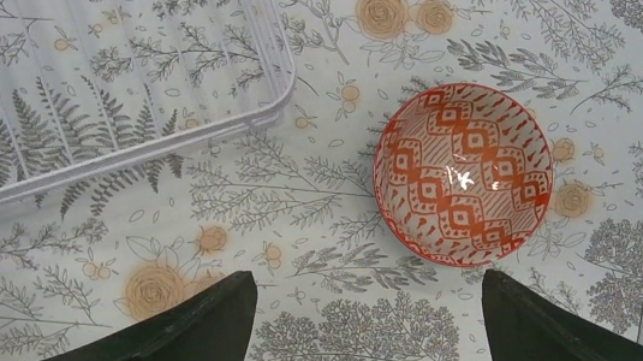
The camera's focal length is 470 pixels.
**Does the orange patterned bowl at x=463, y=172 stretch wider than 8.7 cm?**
yep

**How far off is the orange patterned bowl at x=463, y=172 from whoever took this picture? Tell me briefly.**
35.0 cm.

